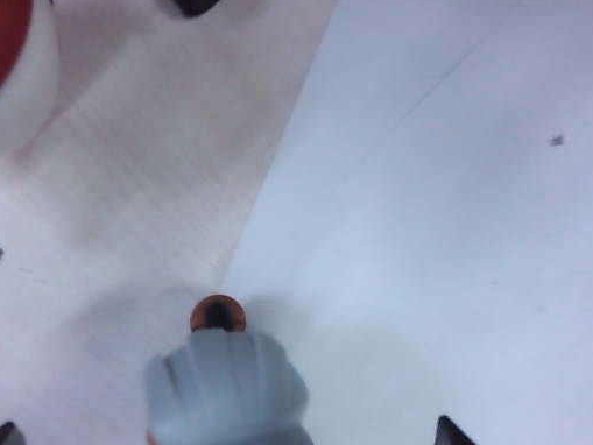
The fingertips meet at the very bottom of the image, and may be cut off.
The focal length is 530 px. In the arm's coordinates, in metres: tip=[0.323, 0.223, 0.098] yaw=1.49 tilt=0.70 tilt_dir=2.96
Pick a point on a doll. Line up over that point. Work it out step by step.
Doll: at (228, 419)
Spot straight below the gripper: (232, 419)
Offset right in the picture ≈ -0.001 m
Offset up in the picture ≈ 0.000 m
Picture right, in the arm's axes = (cos(yaw), sin(yaw)) = (cos(1.49), sin(1.49)) = (0.081, 0.997)
Picture up, in the arm's axes = (-sin(yaw), cos(yaw)) = (-0.997, 0.081)
Move = offset right * picture right + offset up * picture up = -0.001 * (0.081, 0.997) + 0.000 * (-0.997, 0.081) = (0.000, -0.001) m
New position = tip + move = (0.323, 0.223) + (0.000, -0.001) = (0.323, 0.222) m
Distance to move = sqrt(0.000^2 + (-0.001)^2) = 0.001 m
Lined up to begin with (within 0.02 m)? 0.001 < 0.02, so yes
